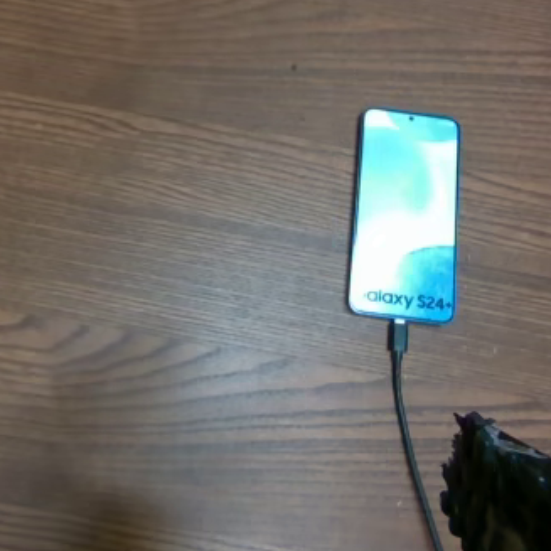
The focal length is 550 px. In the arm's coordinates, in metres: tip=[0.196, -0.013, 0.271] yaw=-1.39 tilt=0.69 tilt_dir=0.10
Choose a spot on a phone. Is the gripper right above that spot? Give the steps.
Phone: at (401, 288)
Going straight down, the gripper lands at: (167, 399)
Error right in the image ≈ 0.163 m
Error up in the image ≈ 0.077 m
Image right, in the arm's axes = (cos(yaw), sin(yaw)) = (cos(-1.39), sin(-1.39)) = (0.180, -0.984)
Image up, in the arm's axes = (-sin(yaw), cos(yaw)) = (0.984, 0.180)
Move = error right · image right + error up · image up = 0.163 · (0.180, -0.984) + 0.077 · (0.984, 0.180) = (0.105, -0.147) m
New position = tip + move = (0.196, -0.013) + (0.105, -0.147) = (0.301, -0.160) m
Distance to move = √(0.105² + (-0.147)²) = 0.181 m
Lined up (within 0.02 m)? 0.181 ≥ 0.02, so no
